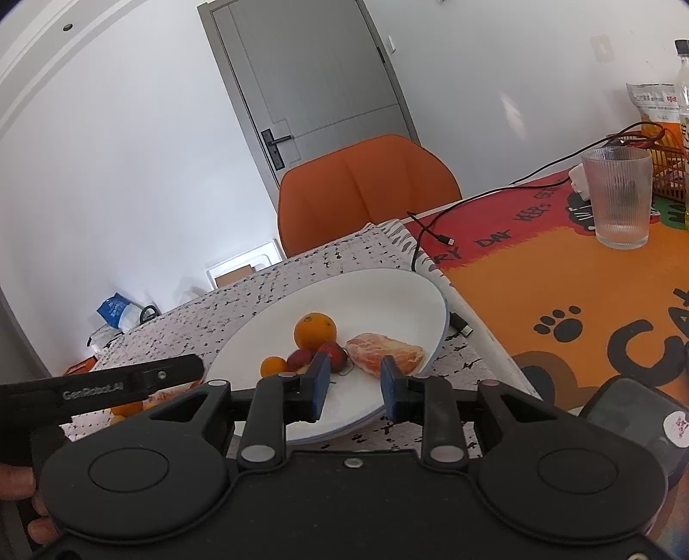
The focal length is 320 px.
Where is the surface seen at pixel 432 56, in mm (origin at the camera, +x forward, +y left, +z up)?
(1009, -313, 902)

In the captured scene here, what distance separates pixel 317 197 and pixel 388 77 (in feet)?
3.89

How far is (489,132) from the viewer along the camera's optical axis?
3.058ft

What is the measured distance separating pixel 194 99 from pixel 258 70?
385 mm

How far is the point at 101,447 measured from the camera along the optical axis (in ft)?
0.15

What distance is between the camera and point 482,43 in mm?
692

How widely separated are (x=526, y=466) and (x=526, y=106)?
92.6 centimetres

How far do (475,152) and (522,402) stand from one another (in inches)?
48.32

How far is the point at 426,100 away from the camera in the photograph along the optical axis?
1297mm

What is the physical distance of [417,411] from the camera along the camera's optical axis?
0.292ft

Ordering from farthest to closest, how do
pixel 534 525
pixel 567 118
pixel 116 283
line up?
pixel 116 283 → pixel 567 118 → pixel 534 525

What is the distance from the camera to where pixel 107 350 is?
53.6cm

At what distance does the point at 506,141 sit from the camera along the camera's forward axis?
0.87 metres

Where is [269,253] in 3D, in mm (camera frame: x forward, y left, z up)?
(1769, 477, 172)

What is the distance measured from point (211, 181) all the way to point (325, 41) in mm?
1002

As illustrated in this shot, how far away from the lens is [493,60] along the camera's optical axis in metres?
0.70

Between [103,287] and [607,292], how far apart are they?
243.5 cm

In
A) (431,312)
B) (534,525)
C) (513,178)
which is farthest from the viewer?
(513,178)

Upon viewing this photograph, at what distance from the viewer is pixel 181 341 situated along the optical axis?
0.42 metres

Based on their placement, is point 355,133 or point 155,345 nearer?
point 155,345

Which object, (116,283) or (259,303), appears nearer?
(259,303)

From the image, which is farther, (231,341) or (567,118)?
(567,118)

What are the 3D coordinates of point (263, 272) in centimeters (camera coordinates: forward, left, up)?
(56.8, 16.3, 2.3)
